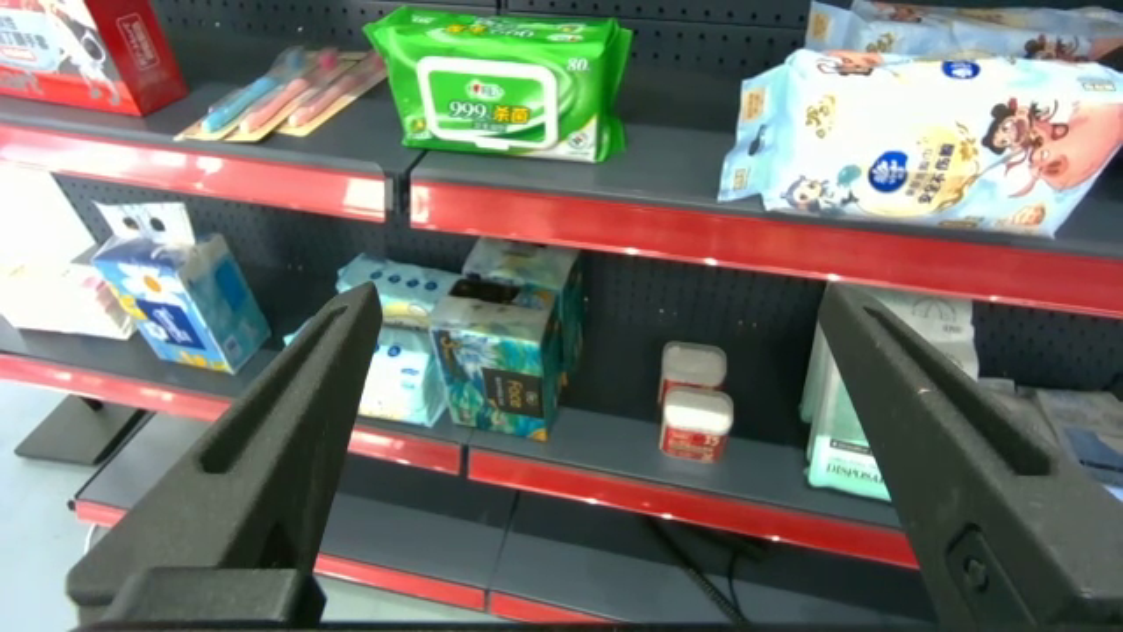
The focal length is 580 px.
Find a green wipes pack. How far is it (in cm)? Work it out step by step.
Position in the image: (504, 79)
Endpoints: (390, 78), (616, 91)
Size in the image = sqrt((616 - 390)**2 + (91 - 78)**2) = 226 px
Physical size ~ 18.4 cm
Depth = focal length * physical size / size in the image = 580 * 18.4 / 226 = 47.2 cm
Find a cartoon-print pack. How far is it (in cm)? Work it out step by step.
Position in the image: (965, 143)
Endpoints: (917, 221), (927, 60)
Size in the image = sqrt((927 - 917)**2 + (221 - 60)**2) = 161 px
Physical size ~ 10.7 cm
Depth = focal length * physical size / size in the image = 580 * 10.7 / 161 = 38.5 cm
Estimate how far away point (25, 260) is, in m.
0.852
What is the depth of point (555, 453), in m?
0.722
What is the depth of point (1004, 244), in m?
0.407
